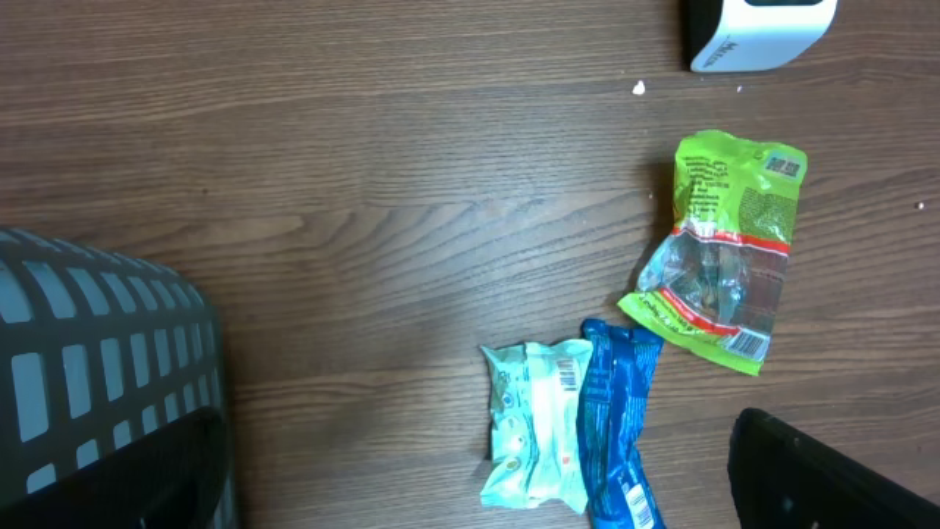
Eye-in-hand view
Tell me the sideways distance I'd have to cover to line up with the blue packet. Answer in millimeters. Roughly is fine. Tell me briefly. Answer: 110 millimeters to the right, approximately.
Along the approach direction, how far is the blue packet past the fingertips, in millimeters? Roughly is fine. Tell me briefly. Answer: 212 millimeters along the approach axis.
